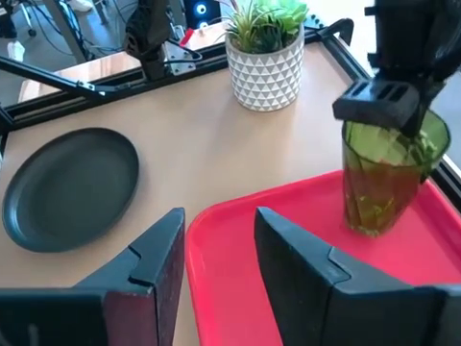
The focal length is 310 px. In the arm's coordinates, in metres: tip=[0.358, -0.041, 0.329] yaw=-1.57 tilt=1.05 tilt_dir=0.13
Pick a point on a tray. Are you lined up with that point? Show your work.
Tray: at (430, 251)
Where the gripper would land if lowered vertically: below the picture
Gap right in the picture ≈ 0.224 m
Gap up in the picture ≈ 0.118 m
Picture right, in the arm's axes = (cos(yaw), sin(yaw)) = (cos(-1.57), sin(-1.57)) = (0.001, -1.000)
Picture up, in the arm's axes = (-sin(yaw), cos(yaw)) = (1.000, 0.001)
Move = gap right × picture right + gap up × picture up = 0.224 × (0.001, -1.000) + 0.118 × (1.000, 0.001) = (0.118, -0.224) m
Goal = tip + move = (0.358, -0.041) + (0.118, -0.224) = (0.476, -0.265) m
Distance to move = √(0.118² + (-0.224)²) = 0.253 m
Lined up (within 0.02 m)? 0.253 ≥ 0.02, so no
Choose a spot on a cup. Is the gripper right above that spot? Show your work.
Cup: at (394, 169)
Where the gripper would land if lowered vertically: below the picture
Gap right in the picture ≈ 0.142 m
Gap up in the picture ≈ 0.131 m
Picture right, in the arm's axes = (cos(yaw), sin(yaw)) = (cos(-1.57), sin(-1.57)) = (0.001, -1.000)
Picture up, in the arm's axes = (-sin(yaw), cos(yaw)) = (1.000, 0.001)
Move = gap right × picture right + gap up × picture up = 0.142 × (0.001, -1.000) + 0.131 × (1.000, 0.001) = (0.131, -0.142) m
Goal = tip + move = (0.358, -0.041) + (0.131, -0.142) = (0.489, -0.183) m
Distance to move = √(0.131² + (-0.142)²) = 0.193 m
Lined up (within 0.02 m)? 0.193 ≥ 0.02, so no
